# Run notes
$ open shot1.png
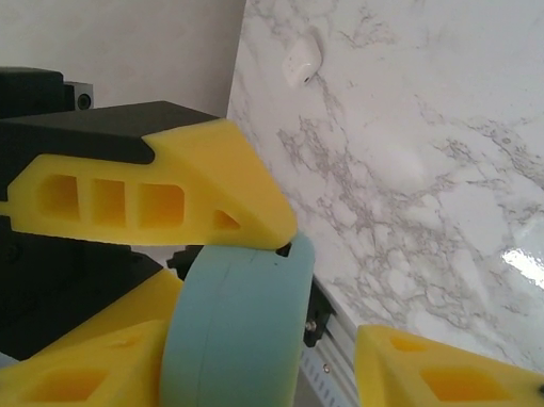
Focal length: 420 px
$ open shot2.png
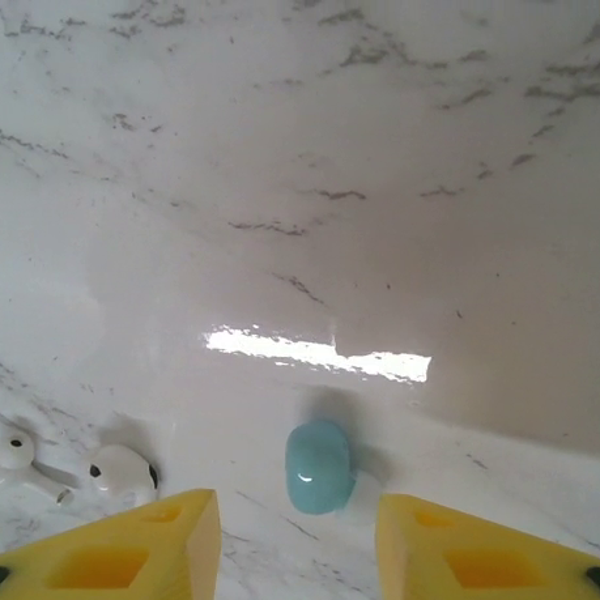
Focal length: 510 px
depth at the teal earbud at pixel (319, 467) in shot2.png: 10.8 cm
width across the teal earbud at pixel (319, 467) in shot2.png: 1.5 cm
